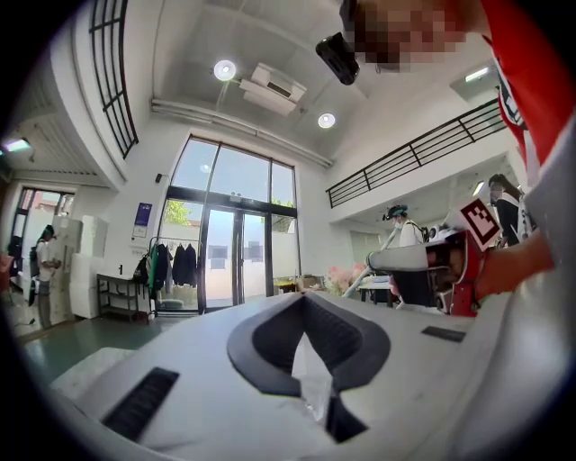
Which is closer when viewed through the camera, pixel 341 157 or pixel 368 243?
pixel 341 157

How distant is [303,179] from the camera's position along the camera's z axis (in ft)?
15.045

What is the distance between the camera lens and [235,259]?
121.52 inches

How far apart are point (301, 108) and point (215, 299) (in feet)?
19.955

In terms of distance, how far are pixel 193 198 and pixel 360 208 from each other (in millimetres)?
4585

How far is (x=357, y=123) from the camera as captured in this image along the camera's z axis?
12.930 ft

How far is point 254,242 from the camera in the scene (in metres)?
3.433

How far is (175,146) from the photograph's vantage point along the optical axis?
2.385m

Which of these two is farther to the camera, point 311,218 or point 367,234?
point 367,234

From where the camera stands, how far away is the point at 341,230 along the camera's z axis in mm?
5167

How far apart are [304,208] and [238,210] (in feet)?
6.656

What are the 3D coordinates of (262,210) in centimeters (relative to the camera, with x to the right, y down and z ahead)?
(-86.3, -52.4, 372.4)

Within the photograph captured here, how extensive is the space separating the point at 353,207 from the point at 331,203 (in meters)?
1.028

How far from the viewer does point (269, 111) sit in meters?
3.691

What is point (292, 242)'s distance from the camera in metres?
4.050

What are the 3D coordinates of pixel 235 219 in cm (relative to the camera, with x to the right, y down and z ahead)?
(-148.2, -24.9, 332.3)

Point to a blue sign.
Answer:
[142, 216]
